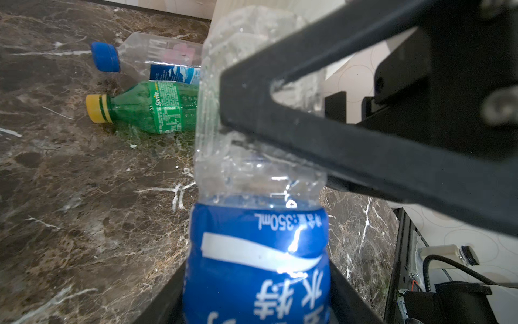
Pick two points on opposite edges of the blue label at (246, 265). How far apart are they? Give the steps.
True span ≈ 5.0 cm
Edge pixels: (186, 263), (329, 269)
Apparent span = √((329 - 186)² + (269 - 263)²) = 143 px
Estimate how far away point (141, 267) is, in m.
0.19
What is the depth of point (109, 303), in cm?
16.5
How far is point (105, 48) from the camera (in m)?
0.22
